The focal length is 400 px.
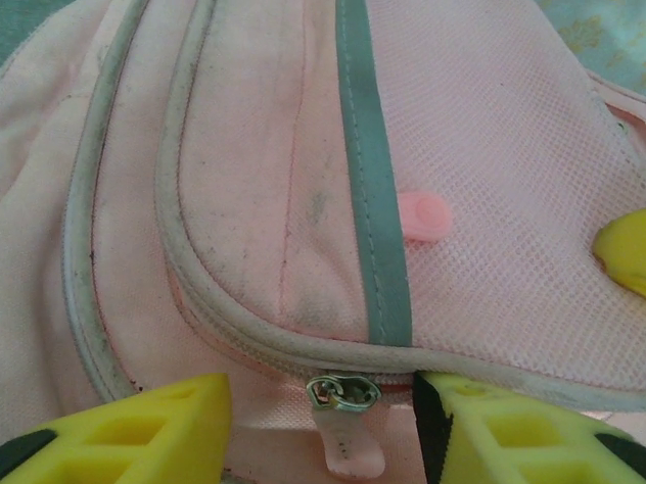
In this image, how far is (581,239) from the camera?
0.12 meters

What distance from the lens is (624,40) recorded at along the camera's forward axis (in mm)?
479

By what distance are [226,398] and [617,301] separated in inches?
4.13

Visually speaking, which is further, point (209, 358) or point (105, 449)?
point (209, 358)

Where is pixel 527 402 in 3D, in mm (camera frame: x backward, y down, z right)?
(-73, 29, 37)

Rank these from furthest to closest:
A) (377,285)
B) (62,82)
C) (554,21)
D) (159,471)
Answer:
(554,21) > (62,82) > (377,285) > (159,471)

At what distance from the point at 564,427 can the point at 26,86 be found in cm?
21.0

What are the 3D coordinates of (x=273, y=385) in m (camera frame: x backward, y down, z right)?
(-0.107, 0.038, -0.013)

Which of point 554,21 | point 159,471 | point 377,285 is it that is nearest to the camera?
point 159,471

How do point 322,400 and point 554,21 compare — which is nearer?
point 322,400

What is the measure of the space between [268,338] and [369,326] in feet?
0.07

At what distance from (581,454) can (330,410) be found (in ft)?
0.17

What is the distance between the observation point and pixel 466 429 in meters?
0.07

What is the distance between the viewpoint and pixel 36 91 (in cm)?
16.3

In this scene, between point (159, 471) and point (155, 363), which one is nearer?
point (159, 471)

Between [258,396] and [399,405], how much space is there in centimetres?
3.7

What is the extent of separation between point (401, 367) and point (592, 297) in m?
0.06

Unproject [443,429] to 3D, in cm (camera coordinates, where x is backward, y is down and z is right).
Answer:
(-7.3, 3.4, 2.2)

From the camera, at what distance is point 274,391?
0.352 ft

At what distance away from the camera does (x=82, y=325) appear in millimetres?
106

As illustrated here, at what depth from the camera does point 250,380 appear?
10.7 cm

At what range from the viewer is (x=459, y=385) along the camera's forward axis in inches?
3.20

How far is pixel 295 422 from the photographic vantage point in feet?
0.36
